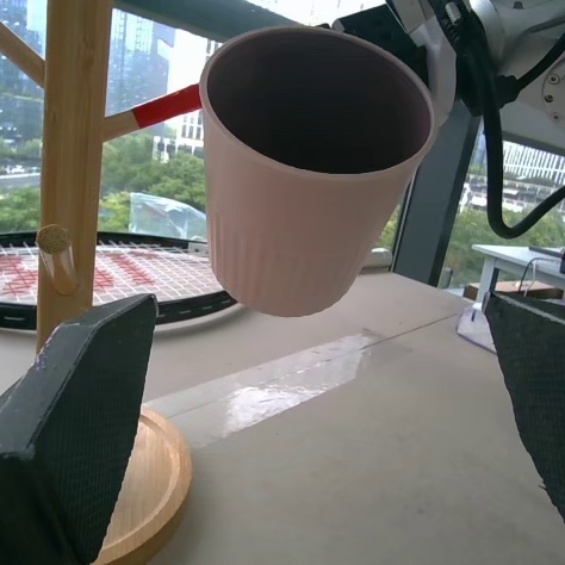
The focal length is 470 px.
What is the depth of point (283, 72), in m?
0.174
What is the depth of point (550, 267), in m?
1.077
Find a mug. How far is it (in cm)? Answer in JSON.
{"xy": [309, 173], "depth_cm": 12.6}
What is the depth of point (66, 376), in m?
0.064
